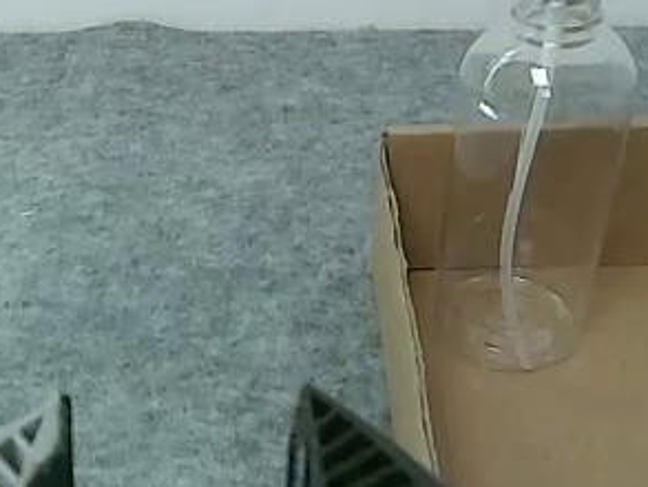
Q: Say the depth of the point at (306, 153). Measure in cm.
A: 45.4
Q: From this vantage point, how far off is the point at (551, 182) (cm)?
A: 30.0
Q: distance camera the point at (571, 3)
Measure in cm.
A: 27.4
Q: I'd like the distance from the camera to the point at (21, 156). Measure in cm.
A: 45.0
